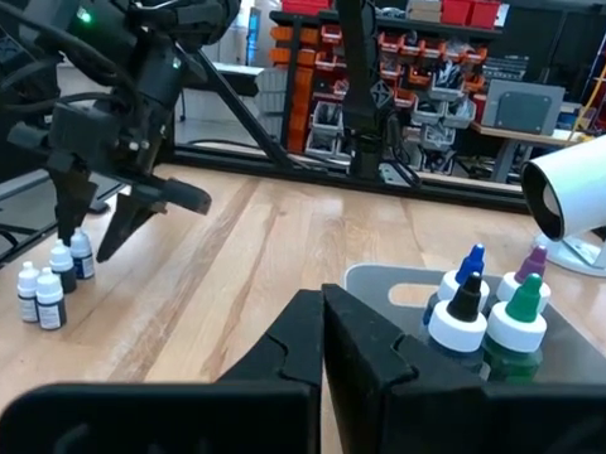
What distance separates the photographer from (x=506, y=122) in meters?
2.127

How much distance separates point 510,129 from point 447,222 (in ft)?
5.877

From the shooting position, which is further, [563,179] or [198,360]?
[563,179]

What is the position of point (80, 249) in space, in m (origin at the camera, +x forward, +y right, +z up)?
(0.357, -0.200, -0.020)

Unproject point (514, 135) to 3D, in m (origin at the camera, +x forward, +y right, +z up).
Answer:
(2.090, 1.047, 0.454)

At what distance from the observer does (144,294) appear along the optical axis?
362 millimetres

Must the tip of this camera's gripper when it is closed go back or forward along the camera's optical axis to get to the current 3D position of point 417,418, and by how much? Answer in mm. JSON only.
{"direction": "back", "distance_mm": 59}

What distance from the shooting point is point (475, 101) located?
2153 mm

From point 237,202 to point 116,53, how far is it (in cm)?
29.4

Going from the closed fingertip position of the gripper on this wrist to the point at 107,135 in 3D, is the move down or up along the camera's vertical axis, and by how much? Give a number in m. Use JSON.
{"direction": "up", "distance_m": 0.088}

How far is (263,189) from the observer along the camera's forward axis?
653 mm

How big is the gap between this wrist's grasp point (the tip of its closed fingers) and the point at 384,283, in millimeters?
342

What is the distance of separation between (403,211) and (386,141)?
5.07 inches

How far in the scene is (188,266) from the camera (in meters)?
0.415

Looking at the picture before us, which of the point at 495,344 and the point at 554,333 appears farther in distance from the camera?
the point at 554,333

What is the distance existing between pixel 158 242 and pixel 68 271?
4.65 inches

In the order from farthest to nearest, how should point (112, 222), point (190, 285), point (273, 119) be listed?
point (273, 119), point (190, 285), point (112, 222)

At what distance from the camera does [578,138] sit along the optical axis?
2.073 meters

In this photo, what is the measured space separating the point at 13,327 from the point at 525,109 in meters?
2.323

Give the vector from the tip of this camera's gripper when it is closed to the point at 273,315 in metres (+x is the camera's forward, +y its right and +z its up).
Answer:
(0.250, -0.031, -0.059)

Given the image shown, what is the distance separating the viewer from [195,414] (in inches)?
1.41

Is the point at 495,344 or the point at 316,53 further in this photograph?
the point at 316,53

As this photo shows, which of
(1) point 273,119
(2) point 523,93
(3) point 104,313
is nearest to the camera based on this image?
(3) point 104,313

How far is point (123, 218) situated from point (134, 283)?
0.212 feet

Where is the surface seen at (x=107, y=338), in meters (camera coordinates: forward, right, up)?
(0.305, -0.149, -0.086)

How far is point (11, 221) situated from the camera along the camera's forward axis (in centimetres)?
217.8

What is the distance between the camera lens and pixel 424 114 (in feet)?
6.925
